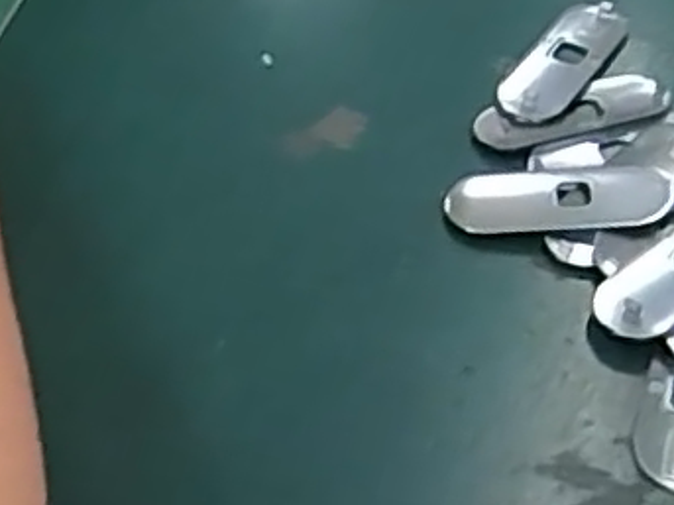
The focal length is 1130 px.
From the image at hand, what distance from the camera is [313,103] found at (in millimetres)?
305

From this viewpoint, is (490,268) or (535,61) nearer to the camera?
(490,268)

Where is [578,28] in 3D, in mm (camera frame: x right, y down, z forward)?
(65, -60, 307)

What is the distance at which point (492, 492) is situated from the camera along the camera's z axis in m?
0.23

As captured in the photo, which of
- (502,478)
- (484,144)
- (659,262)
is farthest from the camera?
(484,144)

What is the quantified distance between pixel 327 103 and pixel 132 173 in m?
0.06

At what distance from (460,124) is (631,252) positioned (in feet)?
0.19

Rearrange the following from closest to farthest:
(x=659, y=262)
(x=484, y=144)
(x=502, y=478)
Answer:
(x=502, y=478), (x=659, y=262), (x=484, y=144)

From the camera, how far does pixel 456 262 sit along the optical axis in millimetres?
267

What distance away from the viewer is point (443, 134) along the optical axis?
291mm

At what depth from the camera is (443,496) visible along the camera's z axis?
229mm

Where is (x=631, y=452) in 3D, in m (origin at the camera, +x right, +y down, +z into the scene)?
(0.059, 0.040, 0.232)

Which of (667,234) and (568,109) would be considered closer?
(667,234)

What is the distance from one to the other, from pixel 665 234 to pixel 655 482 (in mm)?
61

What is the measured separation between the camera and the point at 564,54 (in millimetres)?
304

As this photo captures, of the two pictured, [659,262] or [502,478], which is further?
[659,262]

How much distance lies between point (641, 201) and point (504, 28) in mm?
74

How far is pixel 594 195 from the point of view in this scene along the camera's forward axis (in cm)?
26.7

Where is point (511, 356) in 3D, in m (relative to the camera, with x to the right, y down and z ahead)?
(0.038, 0.023, 0.249)

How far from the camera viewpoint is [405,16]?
32.3 cm

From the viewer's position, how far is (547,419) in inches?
9.38
